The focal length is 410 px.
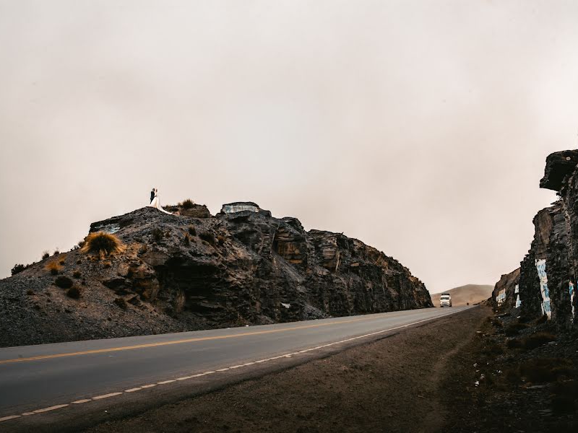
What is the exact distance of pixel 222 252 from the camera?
34723 millimetres

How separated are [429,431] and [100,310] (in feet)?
64.2

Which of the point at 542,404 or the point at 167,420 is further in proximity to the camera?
the point at 542,404

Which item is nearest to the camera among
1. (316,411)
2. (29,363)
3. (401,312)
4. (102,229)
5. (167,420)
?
(167,420)

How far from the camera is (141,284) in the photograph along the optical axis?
2584 centimetres

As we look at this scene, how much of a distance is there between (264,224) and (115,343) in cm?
3677

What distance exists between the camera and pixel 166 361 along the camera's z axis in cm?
938

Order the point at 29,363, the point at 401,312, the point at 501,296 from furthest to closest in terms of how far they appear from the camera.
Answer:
the point at 501,296, the point at 401,312, the point at 29,363

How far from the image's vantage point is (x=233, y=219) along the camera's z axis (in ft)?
164

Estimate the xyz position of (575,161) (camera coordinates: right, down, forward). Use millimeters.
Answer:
(11105, -2137, 15959)

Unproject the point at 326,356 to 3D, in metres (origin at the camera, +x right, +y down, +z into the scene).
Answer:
(0.97, 3.69, 10.77)

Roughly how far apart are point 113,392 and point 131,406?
2.96ft

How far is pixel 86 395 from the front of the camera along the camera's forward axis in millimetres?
5883

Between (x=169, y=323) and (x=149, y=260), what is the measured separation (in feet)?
17.6

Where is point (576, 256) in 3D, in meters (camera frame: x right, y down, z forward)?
(7.93, 1.11, 11.34)

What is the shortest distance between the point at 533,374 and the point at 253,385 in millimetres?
5903

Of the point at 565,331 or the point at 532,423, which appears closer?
the point at 532,423

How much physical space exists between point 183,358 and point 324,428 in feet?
18.0

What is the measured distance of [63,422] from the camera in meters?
4.61

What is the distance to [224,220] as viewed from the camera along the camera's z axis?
49.7 m

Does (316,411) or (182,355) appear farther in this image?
(182,355)

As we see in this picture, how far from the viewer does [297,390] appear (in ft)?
23.1

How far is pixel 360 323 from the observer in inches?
1001
